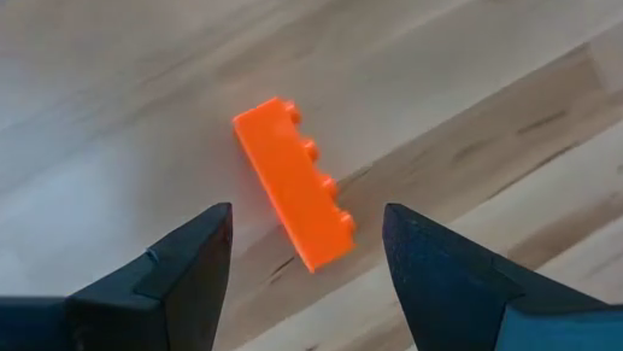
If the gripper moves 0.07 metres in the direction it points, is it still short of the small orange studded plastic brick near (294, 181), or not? No
